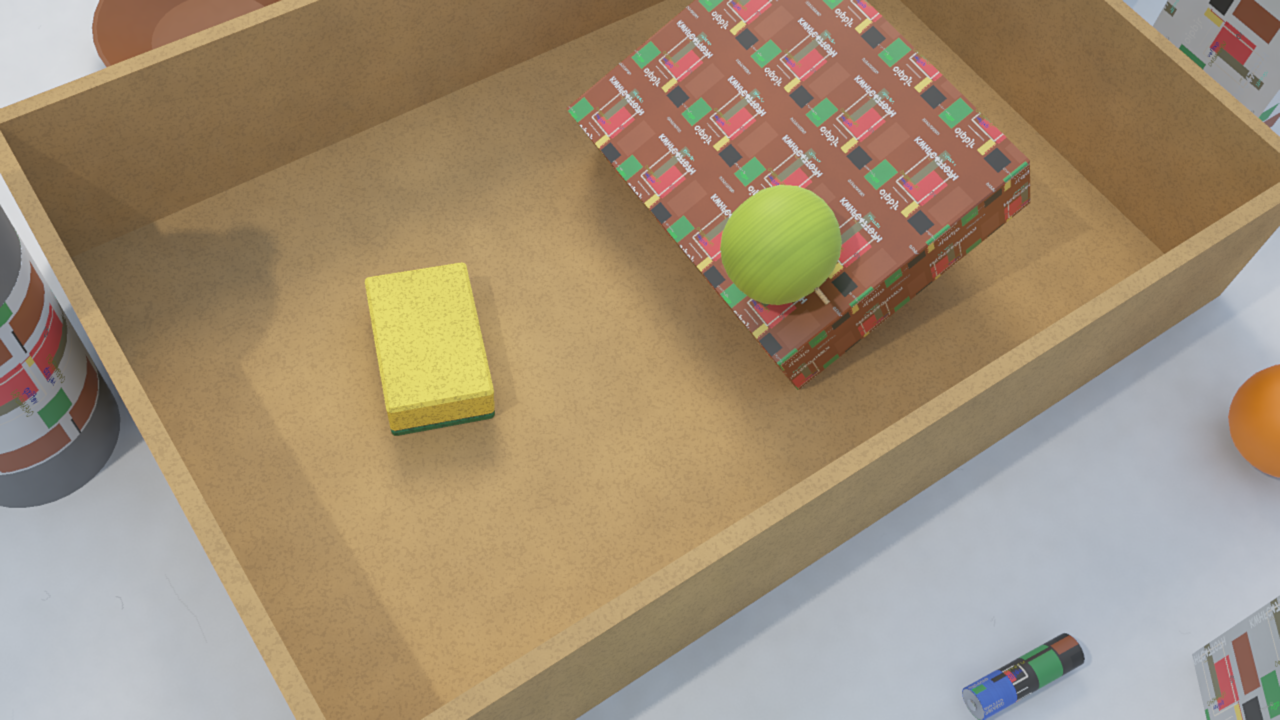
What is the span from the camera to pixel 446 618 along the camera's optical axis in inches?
25.06

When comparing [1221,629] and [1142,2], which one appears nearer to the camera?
[1221,629]

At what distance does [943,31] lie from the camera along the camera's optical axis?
87.4 centimetres

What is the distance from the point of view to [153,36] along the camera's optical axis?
82.3 cm

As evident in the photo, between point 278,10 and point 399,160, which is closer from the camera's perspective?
point 278,10

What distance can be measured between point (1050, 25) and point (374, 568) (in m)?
0.532

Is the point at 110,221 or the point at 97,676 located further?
the point at 110,221

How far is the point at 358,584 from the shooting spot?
0.642 metres

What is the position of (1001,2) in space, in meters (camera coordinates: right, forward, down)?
(0.238, 0.814, -0.235)

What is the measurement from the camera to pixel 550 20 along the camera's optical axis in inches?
32.37

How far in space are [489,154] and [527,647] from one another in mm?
325

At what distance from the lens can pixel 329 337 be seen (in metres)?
0.717

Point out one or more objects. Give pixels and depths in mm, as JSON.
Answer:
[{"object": "box", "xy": [818, 132], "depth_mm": 697}, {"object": "battery", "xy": [1023, 676], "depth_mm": 628}]

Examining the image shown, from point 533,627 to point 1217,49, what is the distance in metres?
0.571

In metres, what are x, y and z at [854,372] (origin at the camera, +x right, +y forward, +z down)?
(0.127, 0.732, 0.007)

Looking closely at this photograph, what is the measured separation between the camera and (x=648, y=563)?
2.167 ft

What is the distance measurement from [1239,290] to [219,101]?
636mm

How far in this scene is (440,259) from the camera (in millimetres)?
750
